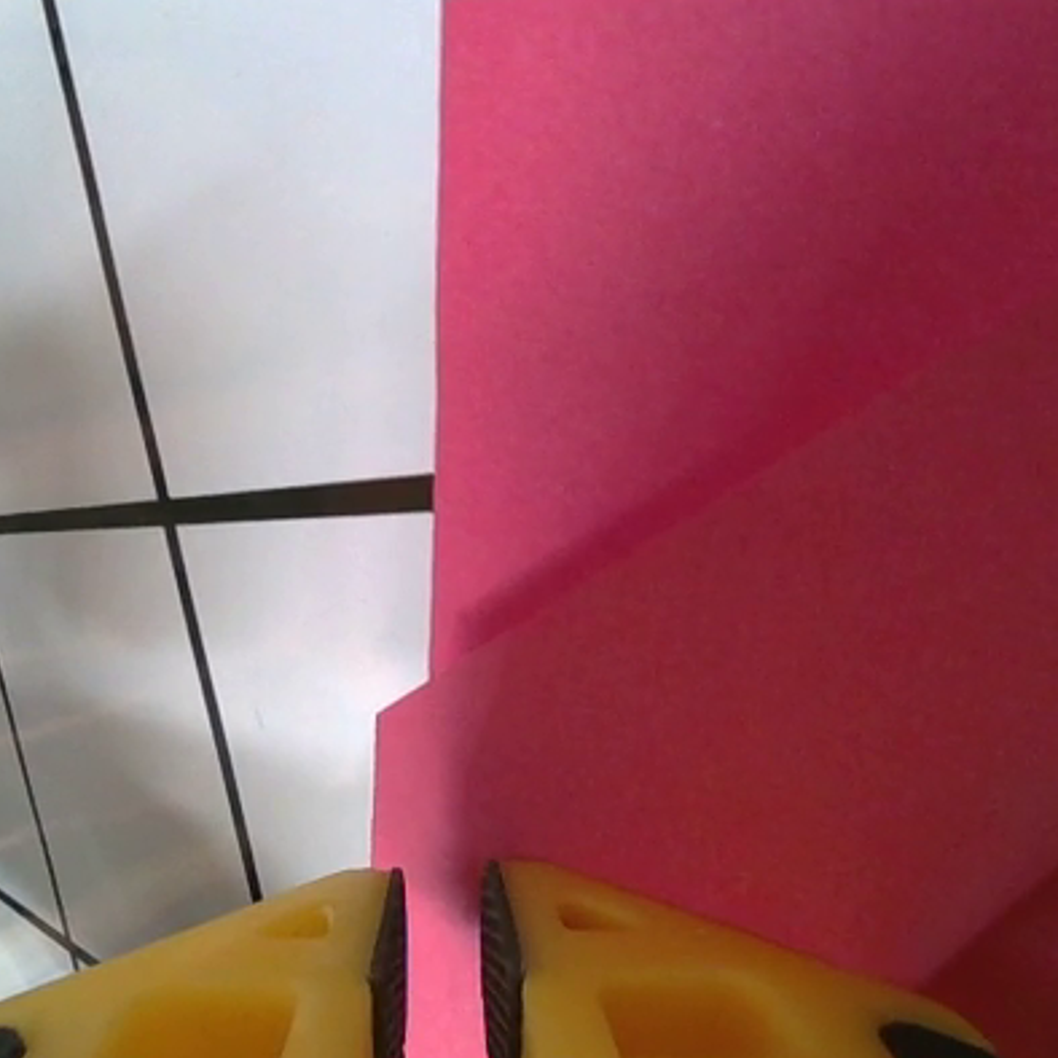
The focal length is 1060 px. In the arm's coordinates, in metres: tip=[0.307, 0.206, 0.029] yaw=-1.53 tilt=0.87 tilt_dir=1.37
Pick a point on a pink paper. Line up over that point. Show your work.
Pink paper: at (737, 202)
Spot straight below the gripper: (466, 910)
Error right in the image ≈ 0.017 m
Error up in the image ≈ 0.060 m
Image right, in the arm's axes = (cos(yaw), sin(yaw)) = (cos(-1.53), sin(-1.53)) = (0.041, -0.999)
Image up, in the arm's axes = (-sin(yaw), cos(yaw)) = (0.999, 0.041)
Move = error right * image right + error up * image up = 0.017 * (0.041, -0.999) + 0.060 * (0.999, 0.041) = (0.061, -0.015) m
New position = tip + move = (0.307, 0.206) + (0.061, -0.015) = (0.368, 0.191) m
Length of the move = sqrt(0.061^2 + (-0.015)^2) = 0.063 m
Already lined up (within 0.02 m)? 0.063 >= 0.02, so no
